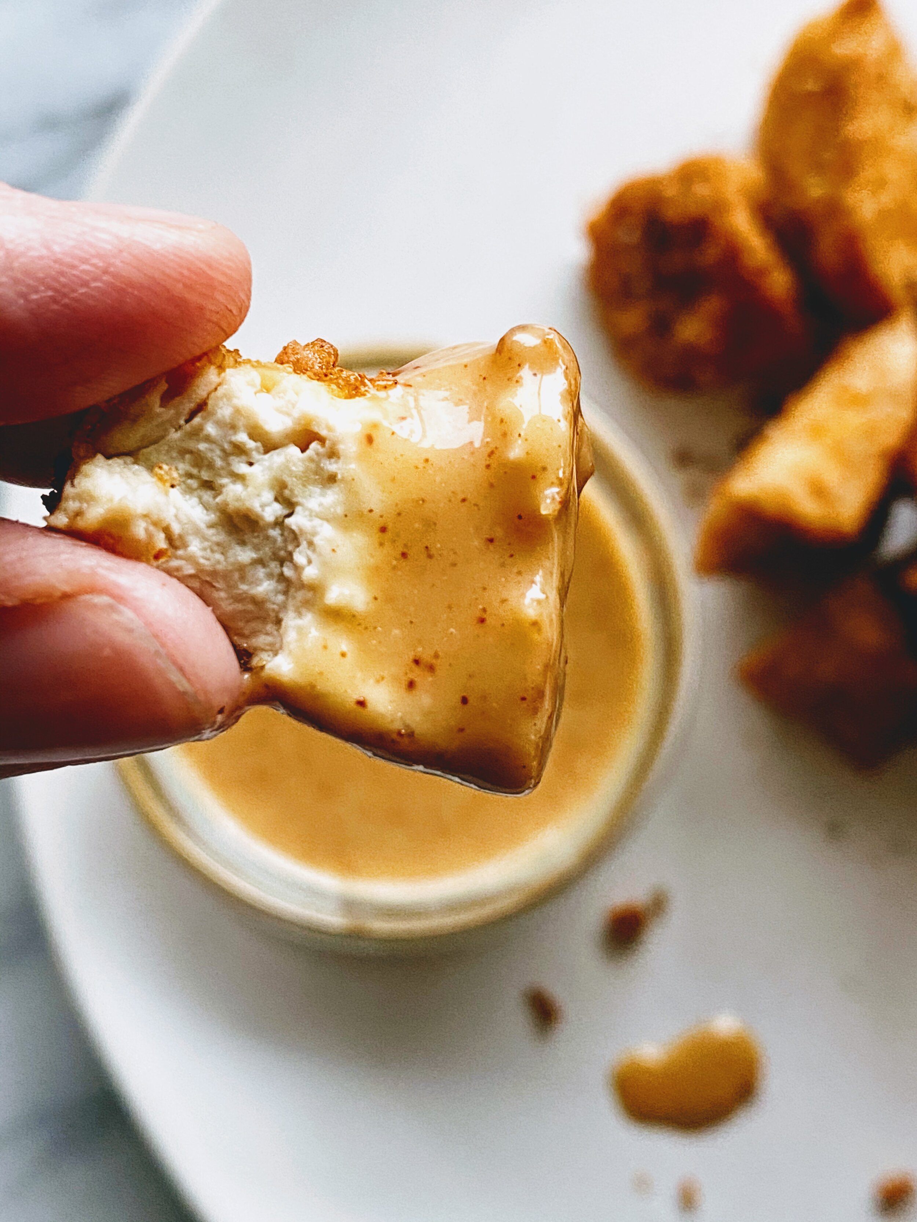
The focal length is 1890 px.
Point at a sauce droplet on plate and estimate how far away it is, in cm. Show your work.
Location: (690, 1075)
Edge pixels: (617, 1099), (760, 1053)
Apparent span = √((760 - 617)² + (1099 - 1053)²) = 150 px
Real span ≈ 1.7 cm
Distance = focal length × real span / apparent span = 1890 × 1.7 / 150 = 21.4 cm
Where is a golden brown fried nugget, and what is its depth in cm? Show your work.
Location: (696, 279)
Edge pixels: (649, 179), (742, 381)
Apparent span = √((742 - 649)² + (381 - 179)²) = 222 px
Real span ≈ 2.5 cm
Distance = focal length × real span / apparent span = 1890 × 2.5 / 222 = 21.3 cm
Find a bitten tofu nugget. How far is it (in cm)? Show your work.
Location: (364, 535)
Edge pixels: (97, 411), (559, 627)
Apparent span = √((559 - 97)² + (627 - 411)²) = 510 px
Real span ≈ 4.0 cm
Distance = focal length × real span / apparent span = 1890 × 4.0 / 510 = 14.8 cm
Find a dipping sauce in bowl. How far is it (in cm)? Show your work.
Location: (433, 826)
Edge pixels: (232, 895), (682, 621)
Apparent span = √((682 - 232)² + (895 - 621)²) = 527 px
Real span ≈ 5.7 cm
Distance = focal length × real span / apparent span = 1890 × 5.7 / 527 = 20.4 cm
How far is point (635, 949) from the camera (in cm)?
21.2
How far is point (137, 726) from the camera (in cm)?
15.2
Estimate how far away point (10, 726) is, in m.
0.150
